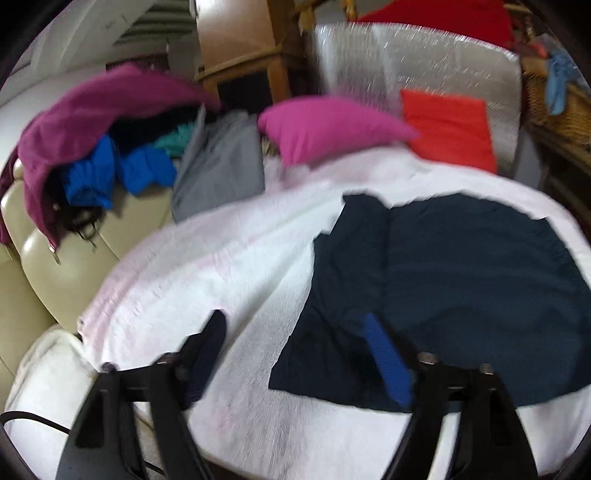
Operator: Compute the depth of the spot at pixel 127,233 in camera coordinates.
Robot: ~41.6 centimeters
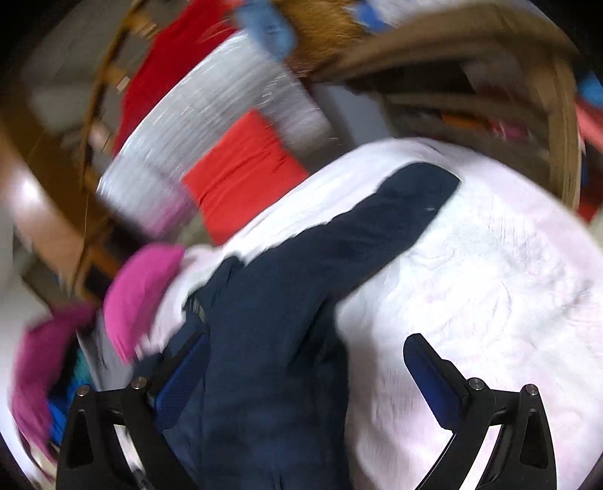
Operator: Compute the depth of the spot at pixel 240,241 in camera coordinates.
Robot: ~59.6 centimeters
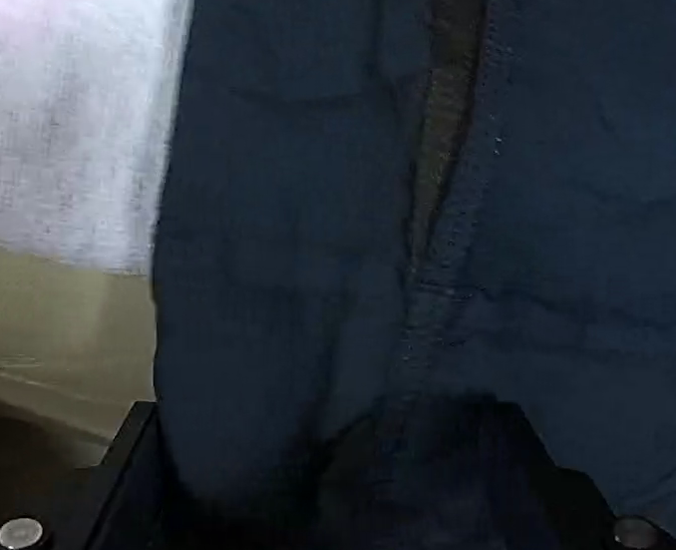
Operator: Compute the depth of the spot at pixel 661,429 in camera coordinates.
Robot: ~13.0 centimeters
